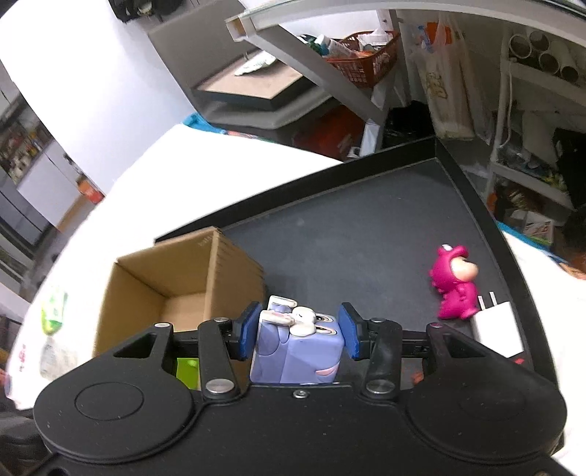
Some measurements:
Less than 15 cm from the camera: is that where the spot at pixel <258, 249> is? Reply YES or NO. Answer: NO
Less than 36 cm from the camera: is that where the spot at pixel <245, 268> is? Reply YES or NO. Answer: YES
Less than 30 cm from the camera: is that where the spot at pixel <157, 163> is? Reply YES or NO. Answer: NO
Less than 65 cm from the camera: is that where the spot at pixel <259, 44> is? Reply YES or NO. Answer: YES
Less than 30 cm from the camera: is that where the spot at pixel <489, 101> is? Reply YES or NO. Answer: NO
Less than 90 cm from the camera: is that where the spot at pixel <92, 309> is? Reply YES or NO. Answer: YES
